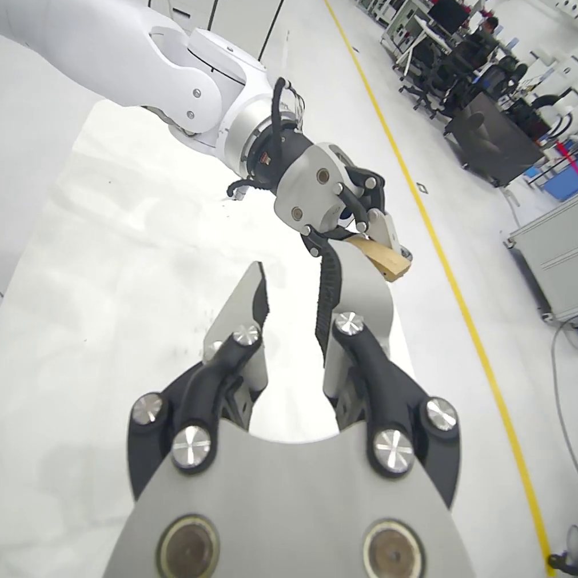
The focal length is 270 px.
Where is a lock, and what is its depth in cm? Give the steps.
Location: (387, 258)
Edges: (364, 238), (402, 275)
Size in the image = √((402 - 364)² + (275 - 238)²) = 53 px
Actual size ≈ 4.0 cm
Depth = focal length · actual size / size in the image = 270 · 4.0 / 53 = 20.4 cm
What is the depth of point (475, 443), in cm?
127.9
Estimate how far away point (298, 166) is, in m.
0.22
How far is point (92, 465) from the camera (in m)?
0.25
